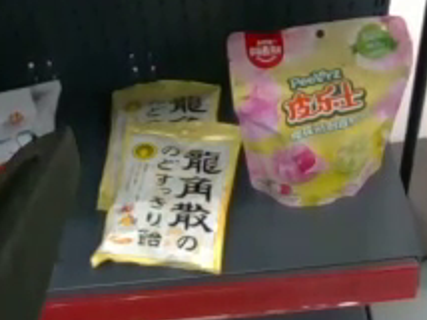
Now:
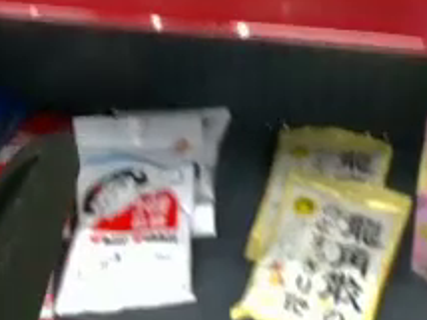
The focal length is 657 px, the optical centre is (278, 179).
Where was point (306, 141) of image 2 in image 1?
[138, 95]
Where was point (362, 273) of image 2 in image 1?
[206, 198]
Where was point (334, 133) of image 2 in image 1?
[163, 84]
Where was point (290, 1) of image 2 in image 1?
out of view
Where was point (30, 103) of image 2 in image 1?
out of view
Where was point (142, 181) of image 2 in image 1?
out of view
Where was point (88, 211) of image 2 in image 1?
out of view
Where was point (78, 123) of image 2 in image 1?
out of view
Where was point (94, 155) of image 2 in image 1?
out of view
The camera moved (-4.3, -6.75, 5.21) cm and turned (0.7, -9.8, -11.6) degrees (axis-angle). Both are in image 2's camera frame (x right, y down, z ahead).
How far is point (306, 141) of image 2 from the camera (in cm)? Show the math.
Same point in image 1: (138, 95)
Lens distortion: small
Without the rotation = (138, 95) rotated by (-0.7, 9.8, 11.6) degrees = (270, 90)
Parallax in y = 90 - 141 = -51 px
Pixels from centre = 90 - 179 = -89 px
Depth = (focal length · move down - pixels from centre · move ahead) / parallax = (657 · (-6.75) - (-89) · 5.21) / (-51) = (-4434.75 - (-463.69)) / (-51) = -3971.06 / (-51) = 77.9 cm
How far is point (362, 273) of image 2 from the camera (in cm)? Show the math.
Same point in image 1: (206, 198)
Lens distortion: small
Without the rotation = (206, 198) rotated by (-0.7, 9.8, 11.6) degrees = (315, 202)
Parallax in y = 202 - 273 = -71 px
Pixels from centre = 202 - 179 = 23 px
Depth = (focal length · move down - pixels from centre · move ahead) / parallax = (657 · (-6.75) - 23 · 5.21) / (-71) = (-4434.75 - 119.83) / (-71) = -4554.58 / (-71) = 64.1 cm
